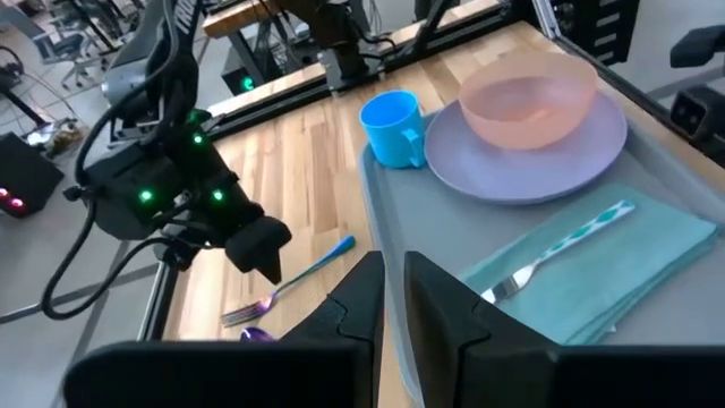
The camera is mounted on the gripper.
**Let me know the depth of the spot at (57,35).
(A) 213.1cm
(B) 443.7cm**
(B) 443.7cm

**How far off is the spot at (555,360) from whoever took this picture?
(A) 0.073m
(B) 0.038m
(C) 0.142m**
(B) 0.038m

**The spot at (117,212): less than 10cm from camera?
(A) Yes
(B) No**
(B) No

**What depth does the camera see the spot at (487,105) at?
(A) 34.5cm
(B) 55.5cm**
(B) 55.5cm

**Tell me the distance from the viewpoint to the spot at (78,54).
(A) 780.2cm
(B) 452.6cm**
(B) 452.6cm

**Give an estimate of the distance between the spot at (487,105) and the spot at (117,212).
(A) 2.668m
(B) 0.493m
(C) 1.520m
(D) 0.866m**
(B) 0.493m

